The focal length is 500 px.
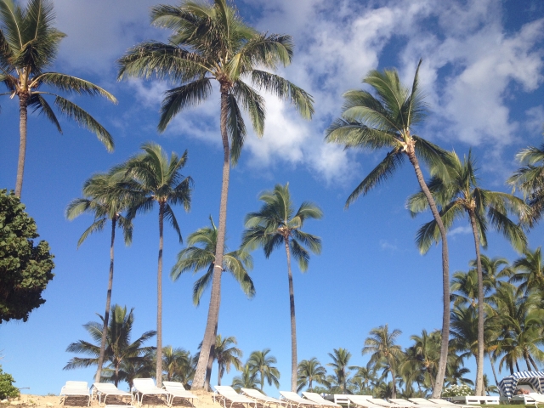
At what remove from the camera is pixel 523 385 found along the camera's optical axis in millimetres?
31922

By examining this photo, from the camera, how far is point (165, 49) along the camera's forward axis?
19.0 meters

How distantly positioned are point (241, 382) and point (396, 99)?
5170cm

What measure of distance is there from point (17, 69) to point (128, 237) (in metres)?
16.4

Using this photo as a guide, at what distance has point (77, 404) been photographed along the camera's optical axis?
41.6 feet

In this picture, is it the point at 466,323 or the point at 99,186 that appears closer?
the point at 99,186

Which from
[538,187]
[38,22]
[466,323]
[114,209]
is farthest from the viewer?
[466,323]

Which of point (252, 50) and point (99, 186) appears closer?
point (252, 50)

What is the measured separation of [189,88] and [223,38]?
2626 millimetres

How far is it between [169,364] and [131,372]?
33.2 feet

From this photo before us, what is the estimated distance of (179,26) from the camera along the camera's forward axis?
1889 cm

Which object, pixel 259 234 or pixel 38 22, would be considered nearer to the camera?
pixel 38 22

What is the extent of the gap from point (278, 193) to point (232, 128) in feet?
36.7

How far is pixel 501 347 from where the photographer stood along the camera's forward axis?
113ft

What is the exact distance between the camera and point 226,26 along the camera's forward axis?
18.3 m

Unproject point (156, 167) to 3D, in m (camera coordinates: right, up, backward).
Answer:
(-6.02, 1.89, -26.23)

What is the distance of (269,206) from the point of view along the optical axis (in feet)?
103

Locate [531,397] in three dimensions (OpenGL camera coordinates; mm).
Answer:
(10089, -7513, -19500)

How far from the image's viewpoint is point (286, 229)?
31375mm

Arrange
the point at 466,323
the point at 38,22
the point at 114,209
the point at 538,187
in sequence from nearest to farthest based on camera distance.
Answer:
the point at 38,22, the point at 538,187, the point at 114,209, the point at 466,323

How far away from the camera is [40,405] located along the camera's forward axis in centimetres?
1195

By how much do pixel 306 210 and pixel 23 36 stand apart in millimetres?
18993

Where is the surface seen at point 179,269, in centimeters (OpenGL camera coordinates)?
(-593, -418, -3225)
